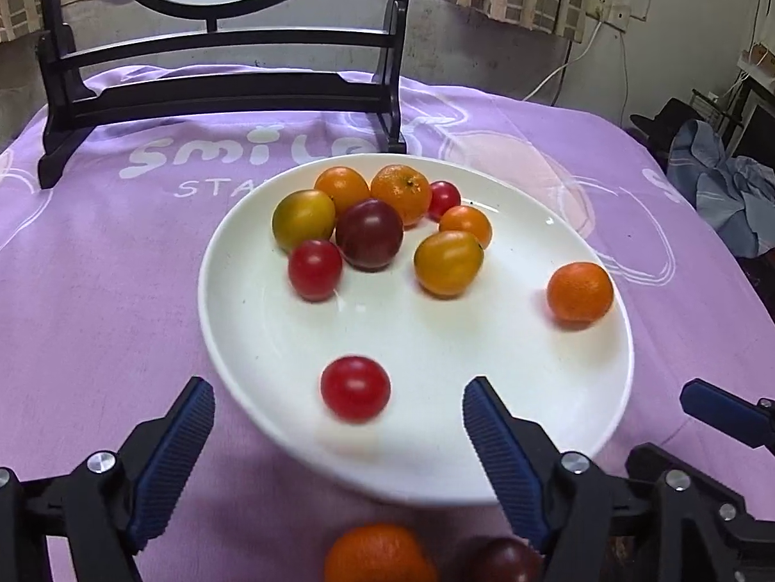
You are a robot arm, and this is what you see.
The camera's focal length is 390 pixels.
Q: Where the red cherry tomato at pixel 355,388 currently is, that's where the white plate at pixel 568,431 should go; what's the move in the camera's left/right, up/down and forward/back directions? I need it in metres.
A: left by 0.109 metres, up by 0.032 metres and back by 0.005 metres
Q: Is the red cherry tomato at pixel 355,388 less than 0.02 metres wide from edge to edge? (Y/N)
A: N
